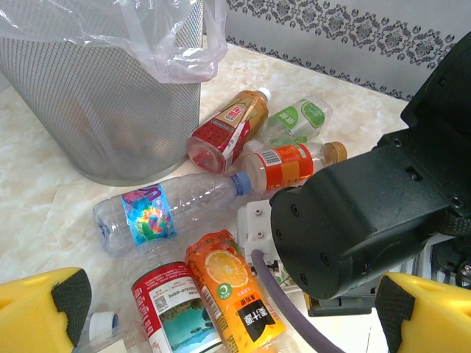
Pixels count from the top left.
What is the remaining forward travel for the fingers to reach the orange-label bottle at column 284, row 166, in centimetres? around 28.4 centimetres
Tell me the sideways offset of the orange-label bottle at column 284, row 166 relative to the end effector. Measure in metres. right by 0.067 metres
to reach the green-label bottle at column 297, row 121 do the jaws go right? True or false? true
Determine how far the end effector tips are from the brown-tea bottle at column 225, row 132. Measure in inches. around 12.9 inches
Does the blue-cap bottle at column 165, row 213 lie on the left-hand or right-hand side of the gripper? left
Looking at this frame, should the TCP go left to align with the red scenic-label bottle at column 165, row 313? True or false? true
